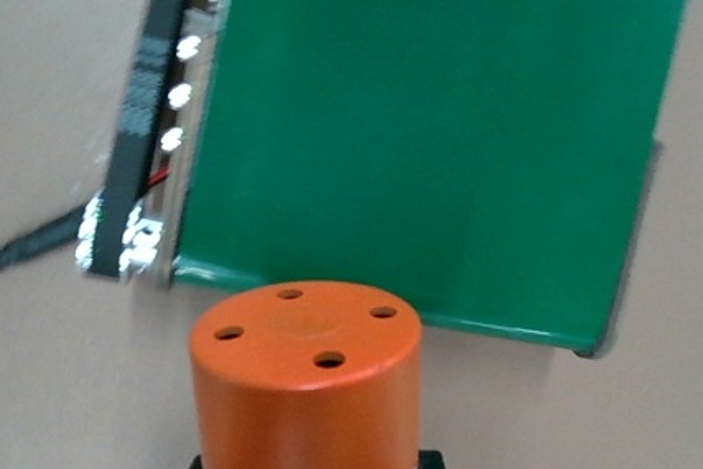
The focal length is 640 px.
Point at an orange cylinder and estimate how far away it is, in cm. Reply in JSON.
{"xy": [305, 366], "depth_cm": 11.1}
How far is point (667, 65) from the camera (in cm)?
21.6
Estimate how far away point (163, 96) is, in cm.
20.2
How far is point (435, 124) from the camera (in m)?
0.206
